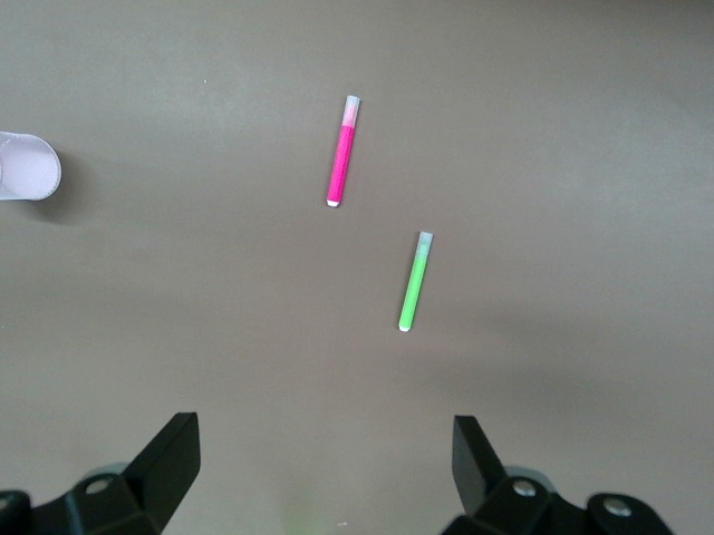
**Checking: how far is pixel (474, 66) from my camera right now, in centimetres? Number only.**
51.0

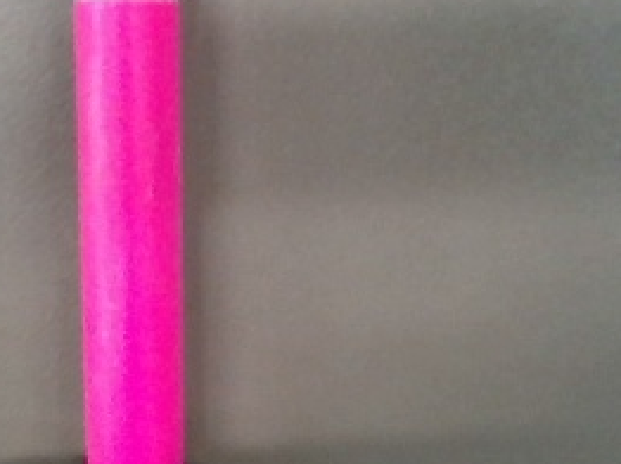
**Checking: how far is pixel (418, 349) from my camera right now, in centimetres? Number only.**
16.0

